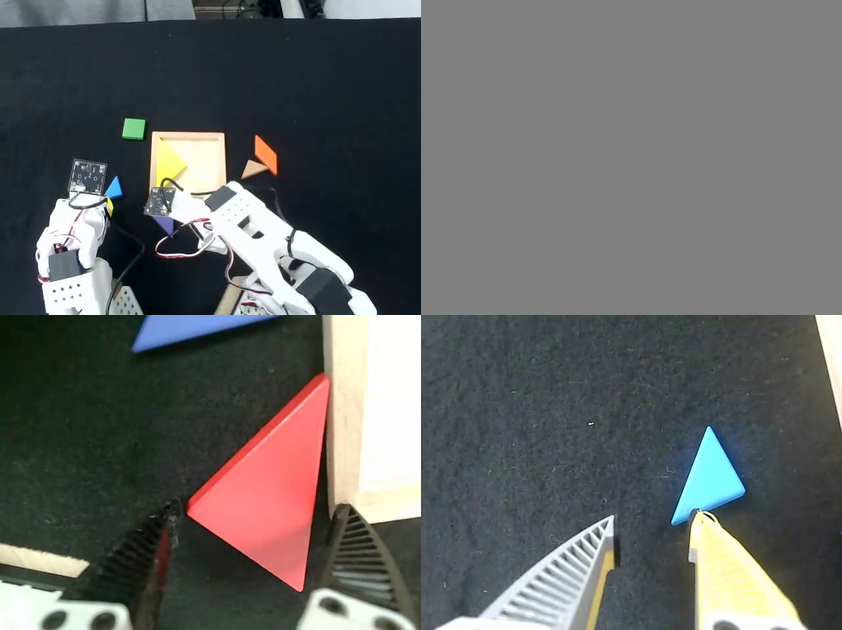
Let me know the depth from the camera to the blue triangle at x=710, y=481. About 140 mm.
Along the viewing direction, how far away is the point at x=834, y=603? About 125 mm.
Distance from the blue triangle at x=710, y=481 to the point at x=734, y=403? About 41 mm.
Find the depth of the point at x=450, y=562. About 170 mm.
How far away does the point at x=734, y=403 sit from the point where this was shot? About 153 mm.
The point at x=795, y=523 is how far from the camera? About 135 mm.
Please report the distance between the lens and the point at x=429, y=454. About 190 mm.
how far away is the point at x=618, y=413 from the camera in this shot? About 166 mm.
